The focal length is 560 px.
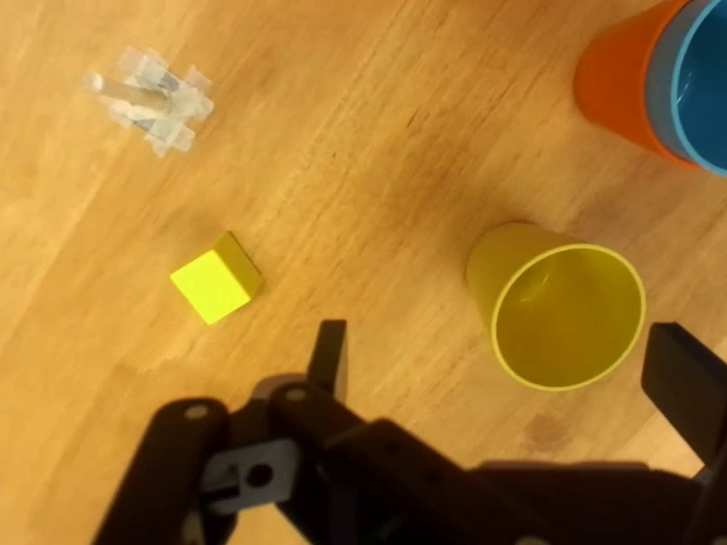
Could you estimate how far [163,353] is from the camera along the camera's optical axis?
0.34m

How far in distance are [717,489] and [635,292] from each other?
202 mm

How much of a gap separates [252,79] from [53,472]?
27.2cm

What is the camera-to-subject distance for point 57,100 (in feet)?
0.94

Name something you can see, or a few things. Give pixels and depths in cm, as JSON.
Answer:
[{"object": "yellow block", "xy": [217, 280], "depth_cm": 29.4}, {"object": "yellow cup", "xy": [561, 318], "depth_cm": 31.8}]

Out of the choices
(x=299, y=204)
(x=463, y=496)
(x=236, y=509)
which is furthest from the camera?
(x=299, y=204)

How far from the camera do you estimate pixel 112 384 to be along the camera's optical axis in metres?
0.34

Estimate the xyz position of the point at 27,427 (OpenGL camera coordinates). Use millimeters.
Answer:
(-202, -93, -345)

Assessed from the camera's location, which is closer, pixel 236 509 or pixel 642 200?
pixel 236 509

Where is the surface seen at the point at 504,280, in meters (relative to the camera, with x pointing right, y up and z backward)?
(0.066, -0.004, -0.256)

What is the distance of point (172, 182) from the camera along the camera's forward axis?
304mm

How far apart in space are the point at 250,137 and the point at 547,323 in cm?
19.8

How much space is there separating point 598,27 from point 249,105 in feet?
0.63

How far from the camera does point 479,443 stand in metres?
0.38

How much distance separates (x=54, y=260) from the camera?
31.2 cm

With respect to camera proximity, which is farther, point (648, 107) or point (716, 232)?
point (716, 232)

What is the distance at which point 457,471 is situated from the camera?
85 millimetres

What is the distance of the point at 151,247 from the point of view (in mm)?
315
